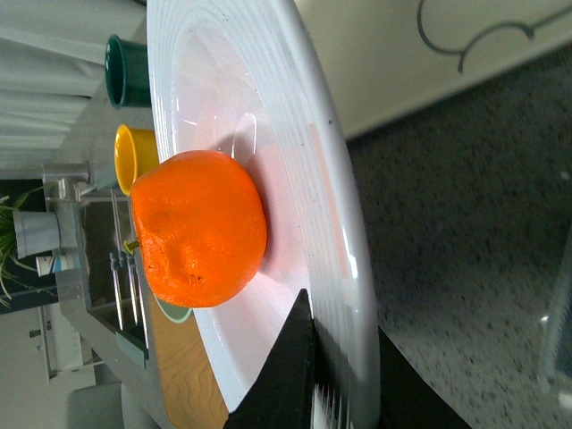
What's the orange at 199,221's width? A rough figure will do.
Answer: about 5 centimeters
